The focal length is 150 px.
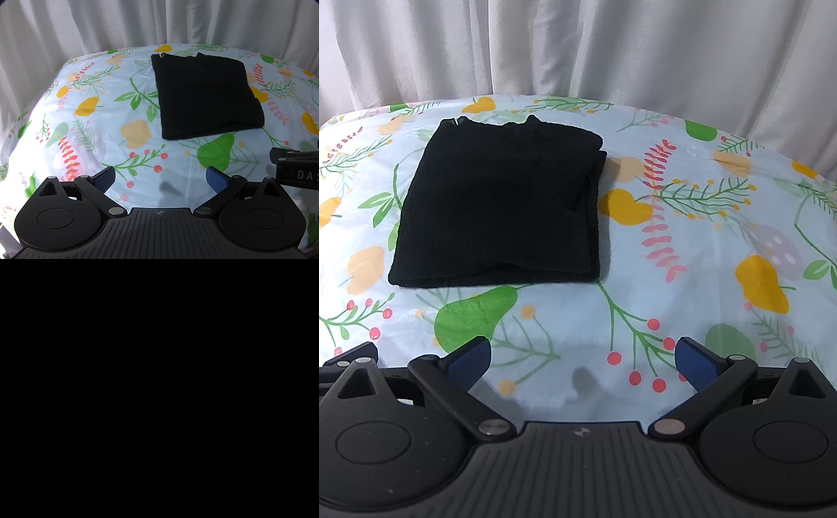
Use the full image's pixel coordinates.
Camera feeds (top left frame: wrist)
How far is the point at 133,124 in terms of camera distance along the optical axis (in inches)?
12.34

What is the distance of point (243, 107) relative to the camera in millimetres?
256

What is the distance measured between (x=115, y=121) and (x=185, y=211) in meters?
0.291

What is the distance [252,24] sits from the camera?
1.169 feet

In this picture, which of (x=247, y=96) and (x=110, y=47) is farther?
(x=110, y=47)

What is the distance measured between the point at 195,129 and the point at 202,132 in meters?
0.024

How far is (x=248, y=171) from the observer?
0.228m

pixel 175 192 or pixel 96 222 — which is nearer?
pixel 96 222

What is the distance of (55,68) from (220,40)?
778mm

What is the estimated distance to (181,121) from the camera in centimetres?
27.0

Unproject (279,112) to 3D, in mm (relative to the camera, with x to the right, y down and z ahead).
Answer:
(299, -52, 286)

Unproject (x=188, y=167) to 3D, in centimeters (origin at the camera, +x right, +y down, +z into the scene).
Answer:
(4.7, 5.9, 24.9)

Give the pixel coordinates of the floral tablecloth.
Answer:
(83, 112)

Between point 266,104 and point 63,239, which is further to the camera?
point 266,104

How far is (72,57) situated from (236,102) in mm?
722

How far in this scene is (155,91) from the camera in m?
0.362

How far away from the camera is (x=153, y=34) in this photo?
0.493 m

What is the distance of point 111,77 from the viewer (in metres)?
0.427
